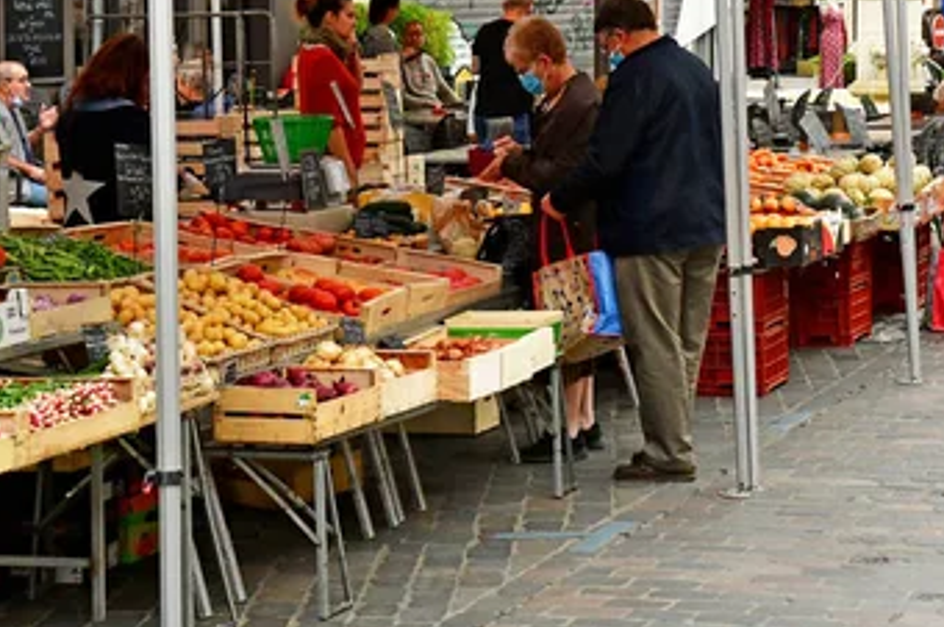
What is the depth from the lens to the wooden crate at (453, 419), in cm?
1001.6
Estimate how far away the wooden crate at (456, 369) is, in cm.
903.1
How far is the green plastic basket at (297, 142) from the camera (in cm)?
1200.8
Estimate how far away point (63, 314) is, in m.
8.547
